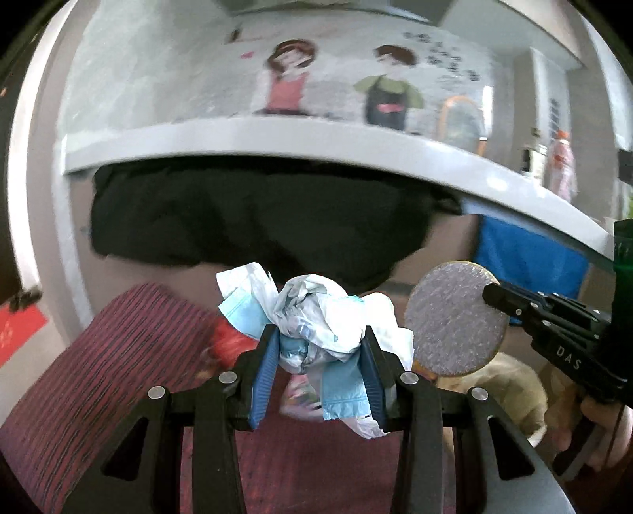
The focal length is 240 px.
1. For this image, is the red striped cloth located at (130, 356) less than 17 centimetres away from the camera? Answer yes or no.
no
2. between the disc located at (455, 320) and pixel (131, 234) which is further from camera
pixel (131, 234)
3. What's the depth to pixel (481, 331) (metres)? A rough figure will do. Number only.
0.17
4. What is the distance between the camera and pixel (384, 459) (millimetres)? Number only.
207
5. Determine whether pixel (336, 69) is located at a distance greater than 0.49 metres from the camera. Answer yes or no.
yes
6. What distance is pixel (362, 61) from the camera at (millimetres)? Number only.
652
